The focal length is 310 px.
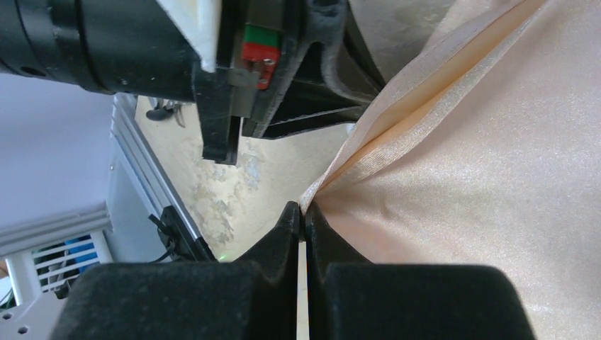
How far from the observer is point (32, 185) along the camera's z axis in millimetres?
505

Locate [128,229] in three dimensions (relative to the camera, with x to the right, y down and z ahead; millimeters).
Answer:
(-331, 100, 569)

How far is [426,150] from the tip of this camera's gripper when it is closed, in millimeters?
77

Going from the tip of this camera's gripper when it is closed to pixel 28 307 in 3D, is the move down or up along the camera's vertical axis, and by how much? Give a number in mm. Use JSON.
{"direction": "down", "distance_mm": 97}

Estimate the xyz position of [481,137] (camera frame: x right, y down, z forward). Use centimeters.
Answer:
(8.7, -1.9, 15.3)

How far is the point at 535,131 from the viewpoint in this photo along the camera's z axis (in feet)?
0.453

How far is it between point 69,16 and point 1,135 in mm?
480

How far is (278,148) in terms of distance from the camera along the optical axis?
0.257m

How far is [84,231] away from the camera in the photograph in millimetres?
626

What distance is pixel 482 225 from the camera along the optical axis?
16.2cm

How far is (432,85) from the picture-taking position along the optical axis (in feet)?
0.464

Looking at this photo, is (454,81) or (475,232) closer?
(454,81)

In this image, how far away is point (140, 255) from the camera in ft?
1.814

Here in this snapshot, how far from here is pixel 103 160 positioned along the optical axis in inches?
22.01

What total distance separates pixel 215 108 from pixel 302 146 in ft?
0.484

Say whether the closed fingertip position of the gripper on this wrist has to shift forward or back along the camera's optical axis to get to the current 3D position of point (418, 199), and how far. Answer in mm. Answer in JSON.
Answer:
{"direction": "forward", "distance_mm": 31}

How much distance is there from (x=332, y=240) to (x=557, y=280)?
12.4 centimetres

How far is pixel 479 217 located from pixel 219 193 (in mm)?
256

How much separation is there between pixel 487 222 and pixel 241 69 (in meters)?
0.150

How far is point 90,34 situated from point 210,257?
0.332 metres

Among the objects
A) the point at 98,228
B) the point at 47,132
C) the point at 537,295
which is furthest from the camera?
the point at 98,228

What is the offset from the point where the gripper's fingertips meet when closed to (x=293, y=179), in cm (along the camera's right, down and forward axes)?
(-0.9, -1.2, 10.5)

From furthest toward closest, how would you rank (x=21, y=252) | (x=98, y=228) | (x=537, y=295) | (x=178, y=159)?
(x=98, y=228) → (x=21, y=252) → (x=178, y=159) → (x=537, y=295)

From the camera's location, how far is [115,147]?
51.9cm

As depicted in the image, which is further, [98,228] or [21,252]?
[98,228]

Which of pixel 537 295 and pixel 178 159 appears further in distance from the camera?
pixel 178 159

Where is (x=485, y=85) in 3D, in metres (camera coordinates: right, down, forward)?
(0.084, -0.042, 0.143)
